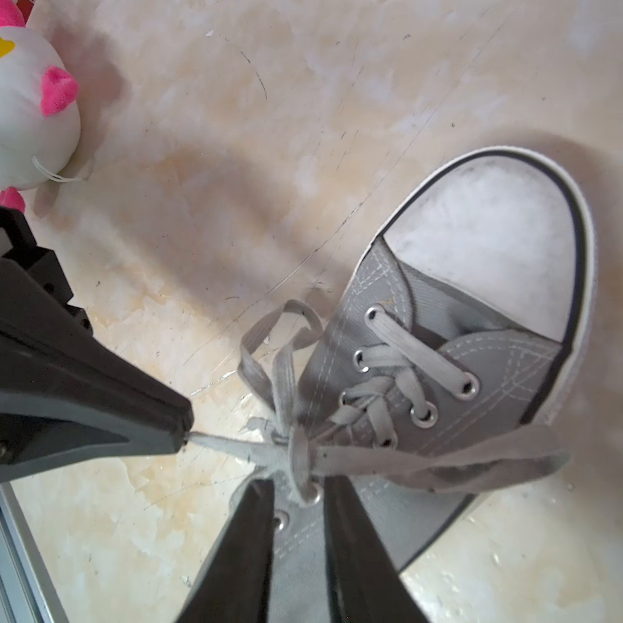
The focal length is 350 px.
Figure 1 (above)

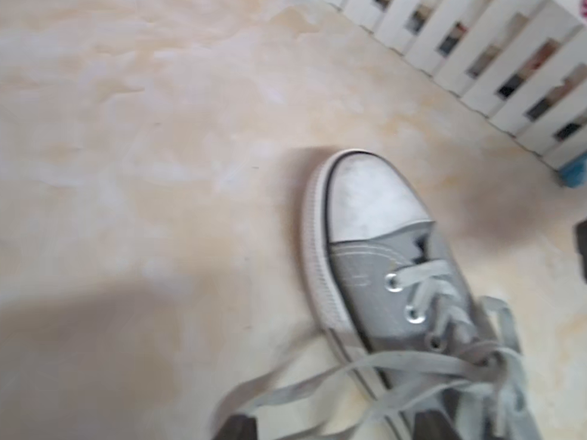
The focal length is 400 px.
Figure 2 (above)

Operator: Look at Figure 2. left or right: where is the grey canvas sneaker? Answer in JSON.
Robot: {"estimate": "right"}
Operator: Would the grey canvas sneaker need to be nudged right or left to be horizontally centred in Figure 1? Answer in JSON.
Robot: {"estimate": "left"}
